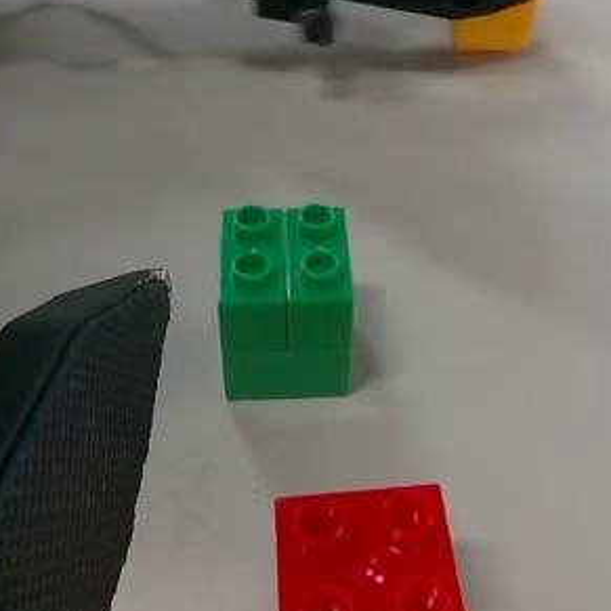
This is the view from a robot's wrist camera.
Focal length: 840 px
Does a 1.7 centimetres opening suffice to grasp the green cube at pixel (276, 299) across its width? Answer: No.
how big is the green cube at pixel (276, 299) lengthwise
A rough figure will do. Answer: 5 centimetres.
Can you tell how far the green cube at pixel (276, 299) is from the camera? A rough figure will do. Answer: 20 centimetres.
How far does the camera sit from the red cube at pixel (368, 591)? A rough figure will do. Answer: 15 centimetres.
